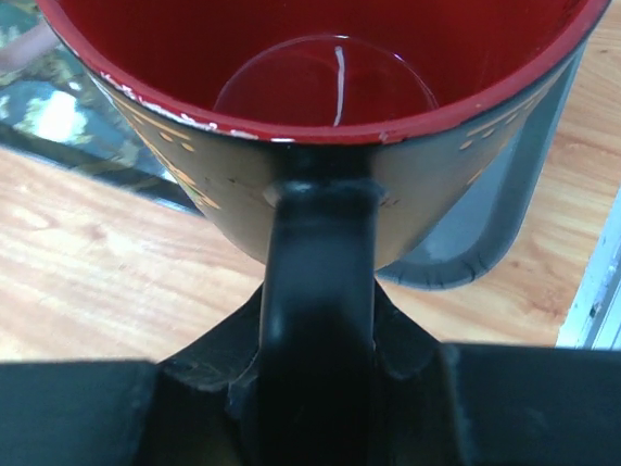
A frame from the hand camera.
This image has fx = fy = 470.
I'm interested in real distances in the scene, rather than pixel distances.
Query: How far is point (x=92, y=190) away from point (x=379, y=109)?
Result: Measured point to point, point (x=92, y=190) and point (x=379, y=109) are 19 centimetres apart.
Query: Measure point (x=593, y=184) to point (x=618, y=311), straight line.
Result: The estimated distance from point (x=618, y=311) to point (x=593, y=184) is 8 centimetres.
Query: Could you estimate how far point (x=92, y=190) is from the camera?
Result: The z-distance from the camera to point (x=92, y=190) is 27 centimetres.
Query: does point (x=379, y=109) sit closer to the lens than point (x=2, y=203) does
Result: Yes
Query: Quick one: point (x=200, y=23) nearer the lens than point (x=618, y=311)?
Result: Yes
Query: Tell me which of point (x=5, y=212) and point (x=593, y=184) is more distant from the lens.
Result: Of the two, point (x=5, y=212) and point (x=593, y=184), the farther is point (x=5, y=212).
